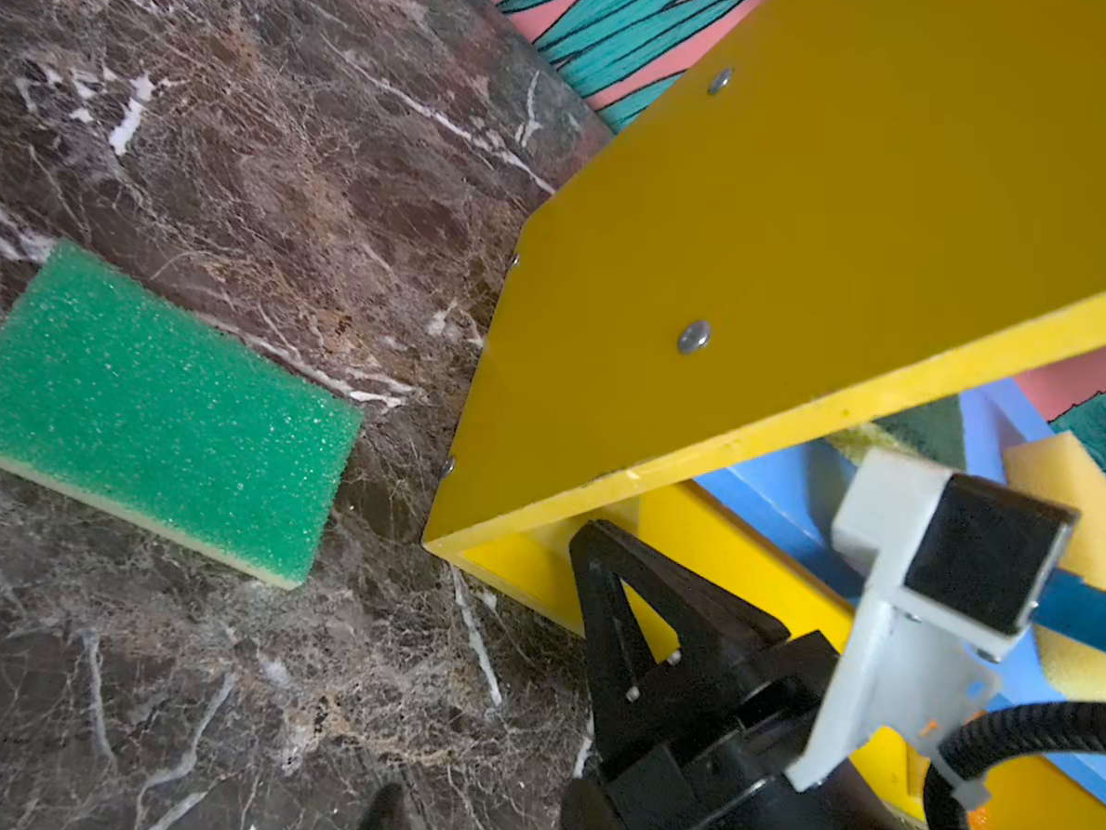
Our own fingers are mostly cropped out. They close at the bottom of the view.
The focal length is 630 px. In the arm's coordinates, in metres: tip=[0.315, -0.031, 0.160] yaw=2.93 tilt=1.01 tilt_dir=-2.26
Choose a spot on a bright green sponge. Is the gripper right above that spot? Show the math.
Bright green sponge: at (152, 410)
Spot straight below the gripper: (204, 771)
Error right in the picture ≈ -0.037 m
Error up in the picture ≈ 0.102 m
Picture right, in the arm's axes = (cos(yaw), sin(yaw)) = (cos(2.93), sin(2.93)) = (-0.978, 0.210)
Picture up, in the arm's axes = (-sin(yaw), cos(yaw)) = (-0.210, -0.978)
Move = error right * picture right + error up * picture up = -0.037 * (-0.978, 0.210) + 0.102 * (-0.210, -0.978) = (0.015, -0.108) m
Target = tip + move = (0.315, -0.031) + (0.015, -0.108) = (0.330, -0.139) m
Length of the move = sqrt(0.015^2 + (-0.108)^2) = 0.109 m
Lined up (within 0.02 m)? 0.109 >= 0.02, so no
